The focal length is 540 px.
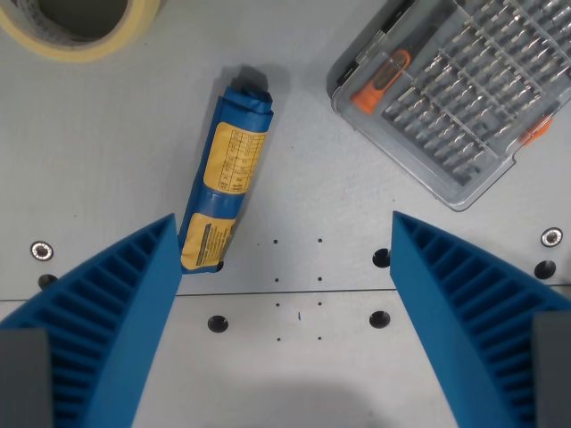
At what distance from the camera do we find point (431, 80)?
0.370 m

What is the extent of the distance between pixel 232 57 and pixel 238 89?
0.072 feet

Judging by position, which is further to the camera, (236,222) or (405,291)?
(236,222)

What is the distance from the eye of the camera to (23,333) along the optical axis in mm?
93

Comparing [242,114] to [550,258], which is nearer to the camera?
[242,114]

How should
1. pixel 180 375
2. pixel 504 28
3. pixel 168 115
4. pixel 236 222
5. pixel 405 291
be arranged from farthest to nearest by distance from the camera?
pixel 180 375 → pixel 236 222 → pixel 168 115 → pixel 504 28 → pixel 405 291

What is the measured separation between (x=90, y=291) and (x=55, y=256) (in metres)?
0.358

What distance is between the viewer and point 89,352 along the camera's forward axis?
103 millimetres

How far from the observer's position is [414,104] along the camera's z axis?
0.376 m

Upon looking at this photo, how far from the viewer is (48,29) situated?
344 mm

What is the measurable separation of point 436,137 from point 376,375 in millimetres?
234

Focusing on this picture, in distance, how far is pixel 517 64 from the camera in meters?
0.367

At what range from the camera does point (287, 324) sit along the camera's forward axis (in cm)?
47.4

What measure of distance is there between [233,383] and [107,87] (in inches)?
11.18

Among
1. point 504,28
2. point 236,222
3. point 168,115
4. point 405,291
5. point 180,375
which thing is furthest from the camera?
point 180,375

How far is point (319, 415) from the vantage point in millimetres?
521

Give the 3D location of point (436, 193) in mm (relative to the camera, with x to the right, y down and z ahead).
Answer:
(113, -20, 411)

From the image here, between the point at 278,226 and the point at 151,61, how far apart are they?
0.155 meters

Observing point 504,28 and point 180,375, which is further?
point 180,375

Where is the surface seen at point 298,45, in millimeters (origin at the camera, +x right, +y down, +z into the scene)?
(7, -119, 370)

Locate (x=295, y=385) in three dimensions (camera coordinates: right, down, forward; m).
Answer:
(0.007, 0.155, 0.505)

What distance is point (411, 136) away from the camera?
15.24 inches

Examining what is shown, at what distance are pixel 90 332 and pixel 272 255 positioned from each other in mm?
339
